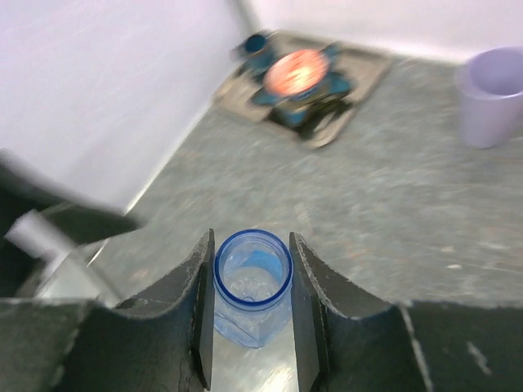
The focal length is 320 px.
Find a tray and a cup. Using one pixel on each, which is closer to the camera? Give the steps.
Tray: at (365, 64), depth ≈ 65.3 cm
Cup: at (489, 82), depth ≈ 44.9 cm
Comparison: 44.9 < 65.3
Closer: cup
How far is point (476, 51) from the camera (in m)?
0.566
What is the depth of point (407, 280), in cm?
44.4
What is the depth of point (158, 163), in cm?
76.6
